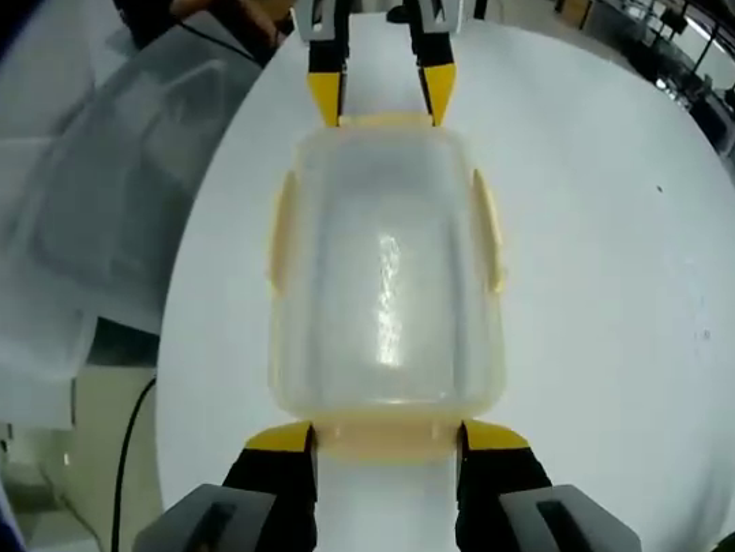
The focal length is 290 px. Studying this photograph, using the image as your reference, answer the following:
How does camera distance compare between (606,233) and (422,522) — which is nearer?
(422,522)

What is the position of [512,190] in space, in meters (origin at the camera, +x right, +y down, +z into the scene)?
(0.133, -0.081, 0.236)

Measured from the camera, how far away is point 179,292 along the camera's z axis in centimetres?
22.5

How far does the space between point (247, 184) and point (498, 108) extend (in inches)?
11.81

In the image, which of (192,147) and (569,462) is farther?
(192,147)

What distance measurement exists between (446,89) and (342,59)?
67 mm

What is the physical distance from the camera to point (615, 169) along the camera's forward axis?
0.800 ft

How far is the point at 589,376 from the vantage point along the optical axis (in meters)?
0.170

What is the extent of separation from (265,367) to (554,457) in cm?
23.1

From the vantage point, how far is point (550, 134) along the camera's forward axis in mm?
265

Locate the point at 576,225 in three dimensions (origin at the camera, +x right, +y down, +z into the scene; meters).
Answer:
(0.196, -0.050, 0.218)

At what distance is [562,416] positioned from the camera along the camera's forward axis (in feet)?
0.532

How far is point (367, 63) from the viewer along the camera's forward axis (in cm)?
33.5

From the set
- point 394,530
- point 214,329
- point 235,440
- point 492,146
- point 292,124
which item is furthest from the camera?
point 292,124

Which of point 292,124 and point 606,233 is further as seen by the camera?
point 292,124

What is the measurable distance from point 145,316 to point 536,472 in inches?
11.58

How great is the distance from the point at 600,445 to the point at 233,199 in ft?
1.312

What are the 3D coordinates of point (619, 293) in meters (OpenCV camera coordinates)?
(0.232, 0.014, 0.191)

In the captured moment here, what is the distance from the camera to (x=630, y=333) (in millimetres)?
176

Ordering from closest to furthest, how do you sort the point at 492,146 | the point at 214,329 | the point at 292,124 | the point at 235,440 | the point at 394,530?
the point at 394,530
the point at 235,440
the point at 214,329
the point at 492,146
the point at 292,124

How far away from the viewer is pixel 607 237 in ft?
0.694

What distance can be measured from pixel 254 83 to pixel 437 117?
0.342m

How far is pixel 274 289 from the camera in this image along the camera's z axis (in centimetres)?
21.4
